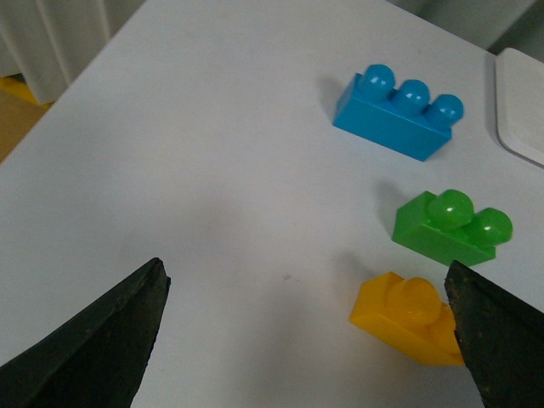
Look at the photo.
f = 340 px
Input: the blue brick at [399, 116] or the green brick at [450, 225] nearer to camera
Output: The green brick.
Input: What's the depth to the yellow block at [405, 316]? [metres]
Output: About 0.188m.
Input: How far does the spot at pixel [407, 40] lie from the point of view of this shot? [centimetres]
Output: About 41.8cm.
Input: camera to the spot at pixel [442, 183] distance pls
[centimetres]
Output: About 31.3cm.
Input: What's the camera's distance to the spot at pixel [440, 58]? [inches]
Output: About 16.6in.
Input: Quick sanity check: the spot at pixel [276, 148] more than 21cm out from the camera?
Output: Yes.
